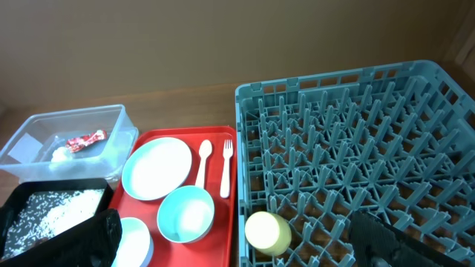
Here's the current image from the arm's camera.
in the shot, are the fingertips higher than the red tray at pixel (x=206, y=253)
Yes
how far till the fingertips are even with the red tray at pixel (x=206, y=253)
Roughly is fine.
26 cm
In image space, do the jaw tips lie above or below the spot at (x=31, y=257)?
Above
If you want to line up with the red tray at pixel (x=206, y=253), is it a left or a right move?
Left
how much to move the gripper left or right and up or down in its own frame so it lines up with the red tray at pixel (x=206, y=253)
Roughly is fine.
Left by 6 cm; down by 34 cm
